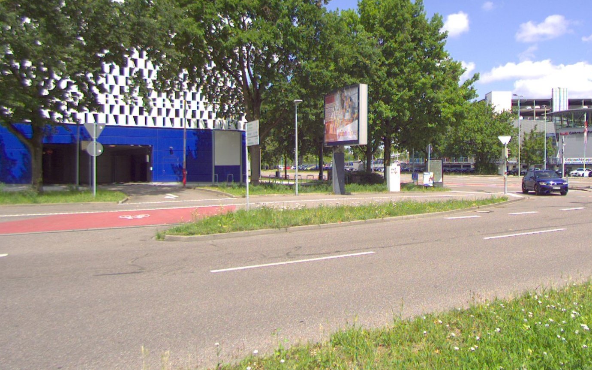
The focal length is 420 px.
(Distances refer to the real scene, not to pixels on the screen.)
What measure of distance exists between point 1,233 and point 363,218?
915cm

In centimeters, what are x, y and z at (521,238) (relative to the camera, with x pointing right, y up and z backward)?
(465, -106, -834)

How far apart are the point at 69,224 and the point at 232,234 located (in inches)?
202

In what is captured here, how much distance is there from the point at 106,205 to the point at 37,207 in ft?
7.01

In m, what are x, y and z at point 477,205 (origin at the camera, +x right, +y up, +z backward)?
(7.28, -0.79, -16.29)

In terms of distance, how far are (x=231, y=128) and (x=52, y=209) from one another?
733 inches

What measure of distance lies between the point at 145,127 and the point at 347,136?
2182 cm

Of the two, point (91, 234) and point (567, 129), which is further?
point (567, 129)

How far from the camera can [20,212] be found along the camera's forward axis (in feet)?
47.6

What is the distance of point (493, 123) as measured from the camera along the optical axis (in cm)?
6695

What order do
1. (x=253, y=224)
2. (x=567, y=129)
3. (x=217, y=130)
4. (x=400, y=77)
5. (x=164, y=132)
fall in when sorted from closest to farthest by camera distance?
(x=253, y=224) < (x=400, y=77) < (x=217, y=130) < (x=164, y=132) < (x=567, y=129)

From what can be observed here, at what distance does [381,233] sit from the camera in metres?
9.47

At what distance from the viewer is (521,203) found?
1700 cm

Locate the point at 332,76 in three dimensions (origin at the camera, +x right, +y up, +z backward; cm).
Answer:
(225, 639, -2559)

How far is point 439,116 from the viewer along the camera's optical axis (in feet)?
98.8

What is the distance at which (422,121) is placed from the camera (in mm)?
30220

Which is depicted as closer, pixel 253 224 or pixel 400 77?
pixel 253 224

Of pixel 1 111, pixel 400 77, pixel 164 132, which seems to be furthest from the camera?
pixel 164 132

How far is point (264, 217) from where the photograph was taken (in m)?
11.3

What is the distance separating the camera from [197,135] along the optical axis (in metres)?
38.6

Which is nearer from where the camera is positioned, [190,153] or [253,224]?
[253,224]

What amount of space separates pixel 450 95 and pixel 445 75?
1903 millimetres

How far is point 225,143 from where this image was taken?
1287 inches
